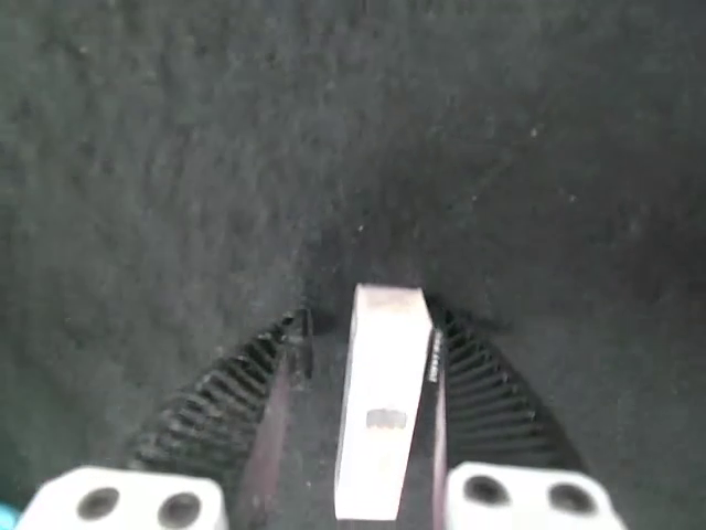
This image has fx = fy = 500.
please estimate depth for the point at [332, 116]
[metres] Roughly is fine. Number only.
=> 0.10
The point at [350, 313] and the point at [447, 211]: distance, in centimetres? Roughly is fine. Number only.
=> 3
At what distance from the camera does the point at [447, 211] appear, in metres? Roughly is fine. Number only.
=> 0.11
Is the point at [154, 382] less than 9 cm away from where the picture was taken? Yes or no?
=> No.
